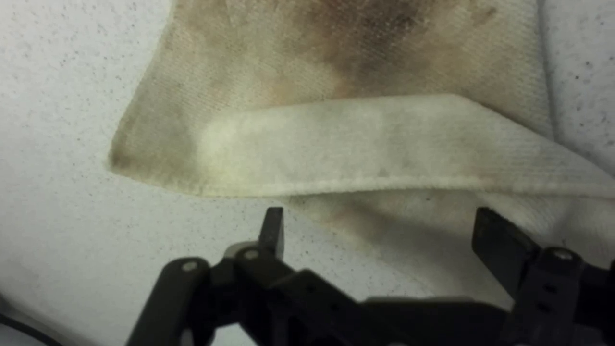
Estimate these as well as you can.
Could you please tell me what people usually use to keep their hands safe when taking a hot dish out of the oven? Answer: People usually use oven gloves or mitts.
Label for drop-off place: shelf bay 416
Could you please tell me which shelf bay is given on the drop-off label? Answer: The label gives shelf bay 416.
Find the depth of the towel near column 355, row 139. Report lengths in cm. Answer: 15.7
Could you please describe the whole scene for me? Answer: A stained, off-white cloth lies partly folded over on a pale, speckled surface. Dark gripper fingers reach in from the bottom of the view, and a dark cable-like line shows in the lower left corner.
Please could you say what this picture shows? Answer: The picture shows a close view of a soiled, folded cloth on a speckled surface, with a gripper's jaws in front of it.
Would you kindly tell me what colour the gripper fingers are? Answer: The gripper fingers are black.
